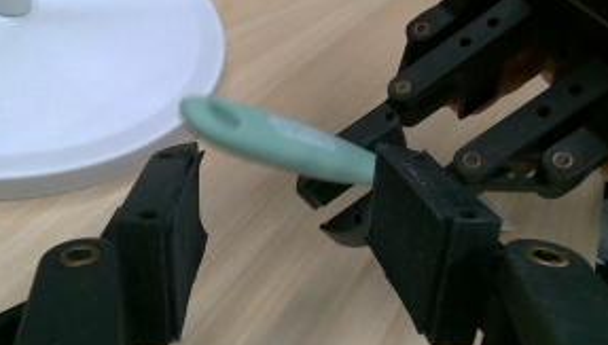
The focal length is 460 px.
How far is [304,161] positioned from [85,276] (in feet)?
0.168

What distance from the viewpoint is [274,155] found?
0.095 metres

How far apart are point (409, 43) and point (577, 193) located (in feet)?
0.616

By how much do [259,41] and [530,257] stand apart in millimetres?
228

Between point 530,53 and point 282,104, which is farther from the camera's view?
point 282,104

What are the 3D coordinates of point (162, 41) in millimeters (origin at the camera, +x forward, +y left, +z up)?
(227, 72, 66)

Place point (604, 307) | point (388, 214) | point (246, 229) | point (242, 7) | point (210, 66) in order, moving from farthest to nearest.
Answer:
point (242, 7)
point (210, 66)
point (246, 229)
point (388, 214)
point (604, 307)

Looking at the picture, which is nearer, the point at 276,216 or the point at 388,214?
the point at 388,214

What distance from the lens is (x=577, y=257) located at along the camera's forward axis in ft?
0.246

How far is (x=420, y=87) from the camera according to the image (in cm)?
15.4

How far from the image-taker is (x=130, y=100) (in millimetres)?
195

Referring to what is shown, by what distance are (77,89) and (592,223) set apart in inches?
11.10

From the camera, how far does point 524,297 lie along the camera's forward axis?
0.222ft

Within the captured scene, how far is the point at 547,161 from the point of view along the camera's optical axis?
0.427ft

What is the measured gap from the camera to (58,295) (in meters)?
0.059

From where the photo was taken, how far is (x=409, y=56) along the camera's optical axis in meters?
0.166

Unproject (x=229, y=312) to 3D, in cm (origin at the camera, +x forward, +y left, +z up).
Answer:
(16.3, 2.7, -5.0)

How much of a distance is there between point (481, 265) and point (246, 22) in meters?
0.239

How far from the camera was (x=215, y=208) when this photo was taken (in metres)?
0.188

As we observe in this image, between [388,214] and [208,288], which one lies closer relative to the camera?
[388,214]

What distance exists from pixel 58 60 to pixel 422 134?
19.4 centimetres

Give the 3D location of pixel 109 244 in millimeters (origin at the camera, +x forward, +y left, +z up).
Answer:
(71, 31, -12)

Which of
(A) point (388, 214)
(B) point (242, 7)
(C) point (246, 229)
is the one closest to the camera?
(A) point (388, 214)
